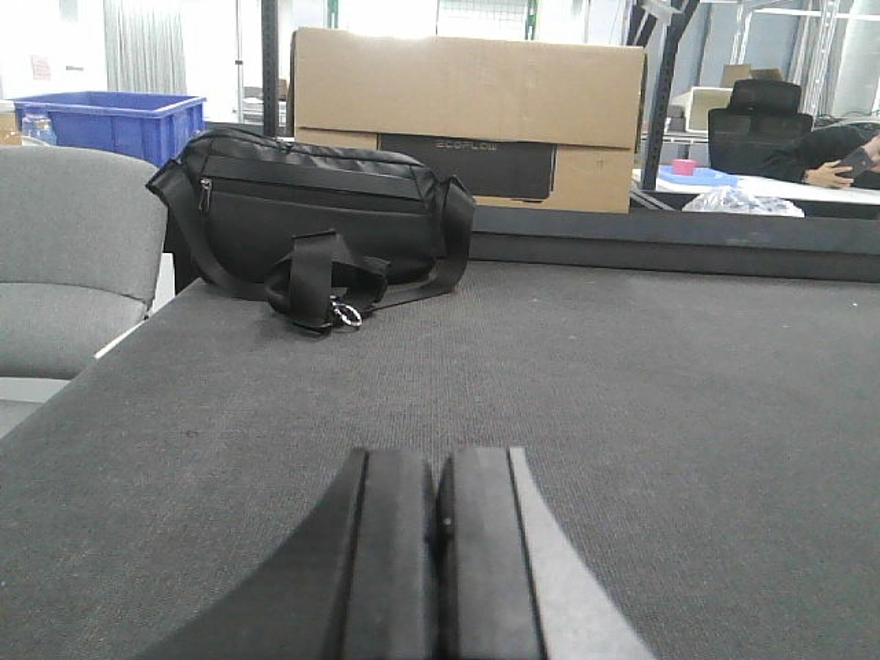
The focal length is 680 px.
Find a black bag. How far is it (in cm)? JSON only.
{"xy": [285, 223], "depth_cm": 73.2}
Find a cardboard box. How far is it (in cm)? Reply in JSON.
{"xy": [532, 120], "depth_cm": 87.8}
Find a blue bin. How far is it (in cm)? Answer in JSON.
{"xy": [147, 127], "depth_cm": 137.7}
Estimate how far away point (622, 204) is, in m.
0.921
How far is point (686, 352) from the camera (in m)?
0.626
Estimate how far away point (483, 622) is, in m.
0.072
